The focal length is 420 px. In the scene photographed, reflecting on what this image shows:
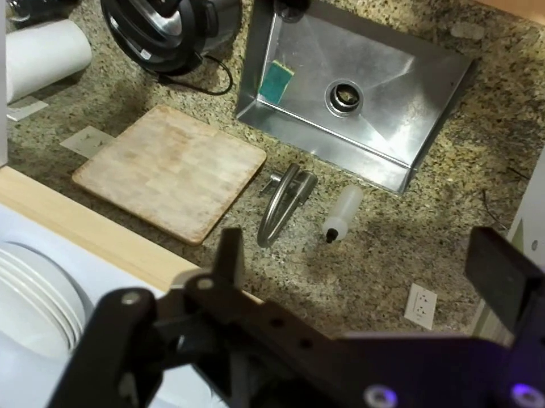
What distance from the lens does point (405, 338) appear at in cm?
9.6

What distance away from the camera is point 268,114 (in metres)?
1.264

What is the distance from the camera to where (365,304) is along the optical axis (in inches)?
39.08

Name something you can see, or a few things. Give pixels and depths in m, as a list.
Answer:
- countertop (528, 96): 0.838 m

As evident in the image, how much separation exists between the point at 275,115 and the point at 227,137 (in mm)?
165

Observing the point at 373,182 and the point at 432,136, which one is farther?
the point at 373,182

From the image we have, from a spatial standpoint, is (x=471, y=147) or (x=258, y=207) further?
(x=258, y=207)

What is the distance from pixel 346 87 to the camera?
1.169 metres

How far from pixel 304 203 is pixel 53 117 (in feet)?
2.560

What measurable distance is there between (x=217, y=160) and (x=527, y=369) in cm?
111.0

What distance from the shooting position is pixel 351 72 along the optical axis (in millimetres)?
1139

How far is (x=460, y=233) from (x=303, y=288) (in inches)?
17.81

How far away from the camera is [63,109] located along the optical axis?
4.175ft

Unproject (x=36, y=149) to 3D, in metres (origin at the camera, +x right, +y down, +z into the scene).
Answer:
(-0.632, -0.147, 1.131)

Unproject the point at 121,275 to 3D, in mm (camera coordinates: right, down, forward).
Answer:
(-222, 105, 618)

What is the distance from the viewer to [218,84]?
1148 millimetres

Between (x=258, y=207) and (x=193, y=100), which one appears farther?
(x=193, y=100)

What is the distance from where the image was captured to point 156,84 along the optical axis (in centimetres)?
124.2
